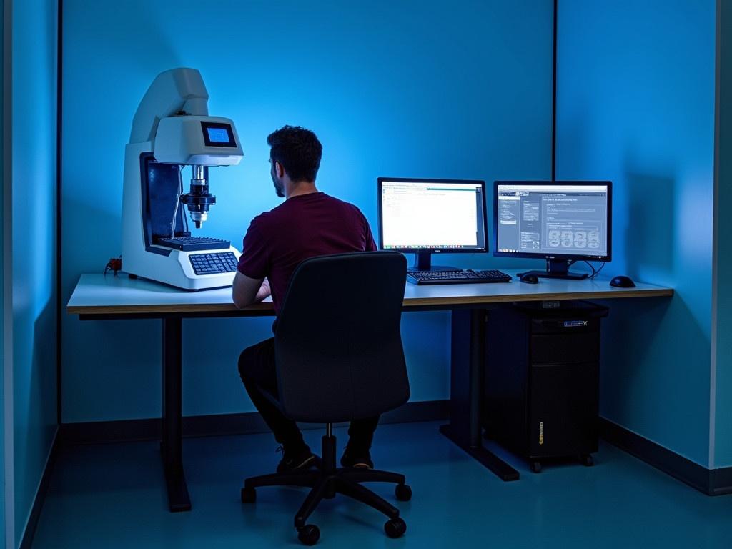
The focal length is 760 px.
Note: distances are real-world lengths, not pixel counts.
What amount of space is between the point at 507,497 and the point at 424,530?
0.41 meters

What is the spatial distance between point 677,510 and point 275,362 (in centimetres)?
145

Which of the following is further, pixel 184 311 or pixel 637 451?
pixel 637 451

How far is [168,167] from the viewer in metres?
2.86

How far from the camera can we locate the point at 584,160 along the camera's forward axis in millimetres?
3441

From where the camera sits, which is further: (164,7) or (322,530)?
(164,7)

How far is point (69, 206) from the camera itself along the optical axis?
3.09 m

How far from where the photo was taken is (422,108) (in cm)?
350

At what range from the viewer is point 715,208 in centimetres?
265

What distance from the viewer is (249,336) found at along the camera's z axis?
3.37m

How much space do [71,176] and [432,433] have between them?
1.87 meters

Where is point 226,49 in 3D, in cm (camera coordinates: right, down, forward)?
(-59, -95, 322)

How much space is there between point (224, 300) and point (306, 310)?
420mm

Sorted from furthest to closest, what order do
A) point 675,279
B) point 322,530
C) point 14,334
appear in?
1. point 675,279
2. point 322,530
3. point 14,334

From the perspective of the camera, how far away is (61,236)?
10.2 feet

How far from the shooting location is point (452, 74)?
139 inches

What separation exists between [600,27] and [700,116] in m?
0.80

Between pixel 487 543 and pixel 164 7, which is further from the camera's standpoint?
pixel 164 7

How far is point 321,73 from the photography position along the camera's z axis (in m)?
3.35

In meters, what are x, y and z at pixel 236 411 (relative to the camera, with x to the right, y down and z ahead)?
(-0.57, 0.61, 3.38)

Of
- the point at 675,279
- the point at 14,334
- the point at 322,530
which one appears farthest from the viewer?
the point at 675,279

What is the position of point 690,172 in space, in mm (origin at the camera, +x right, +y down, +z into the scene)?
(1172, -368, 2758)

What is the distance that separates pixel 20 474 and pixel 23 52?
1.19m
